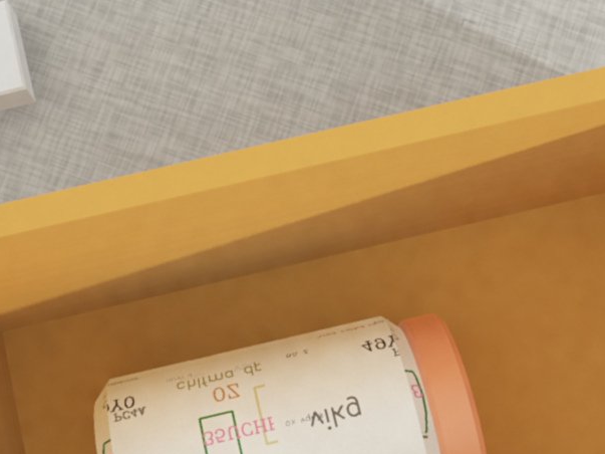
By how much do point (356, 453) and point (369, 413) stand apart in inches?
0.53

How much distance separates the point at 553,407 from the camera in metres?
0.487

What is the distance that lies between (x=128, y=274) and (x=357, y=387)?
0.087m

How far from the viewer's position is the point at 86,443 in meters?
0.481

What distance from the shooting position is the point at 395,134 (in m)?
0.333

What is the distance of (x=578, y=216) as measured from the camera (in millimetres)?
501

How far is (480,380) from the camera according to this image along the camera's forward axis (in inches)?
19.22

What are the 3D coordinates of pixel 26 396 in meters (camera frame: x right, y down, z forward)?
(-0.107, 0.066, 0.484)

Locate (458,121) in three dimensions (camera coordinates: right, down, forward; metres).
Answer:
(0.041, -0.028, 0.334)

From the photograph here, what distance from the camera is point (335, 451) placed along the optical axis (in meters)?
0.404

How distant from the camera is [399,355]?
41.8 cm

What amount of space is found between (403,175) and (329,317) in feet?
0.430

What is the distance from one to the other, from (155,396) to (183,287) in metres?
0.076

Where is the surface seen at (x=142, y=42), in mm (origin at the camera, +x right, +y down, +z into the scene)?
(-66, -76, 514)

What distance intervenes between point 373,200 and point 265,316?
10.7 centimetres

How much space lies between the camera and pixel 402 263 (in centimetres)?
49.6

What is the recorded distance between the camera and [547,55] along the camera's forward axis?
51.6 centimetres
